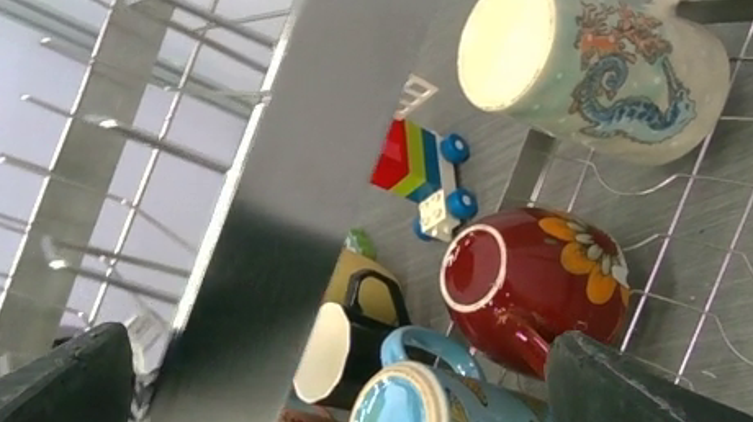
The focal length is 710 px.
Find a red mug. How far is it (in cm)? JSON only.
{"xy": [536, 275], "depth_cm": 41.0}
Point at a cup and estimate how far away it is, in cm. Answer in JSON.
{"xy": [338, 365], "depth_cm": 55.6}
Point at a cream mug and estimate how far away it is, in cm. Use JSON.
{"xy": [578, 62], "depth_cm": 35.9}
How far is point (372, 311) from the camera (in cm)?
60.0
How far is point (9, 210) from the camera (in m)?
0.91
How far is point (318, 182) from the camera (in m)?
0.15
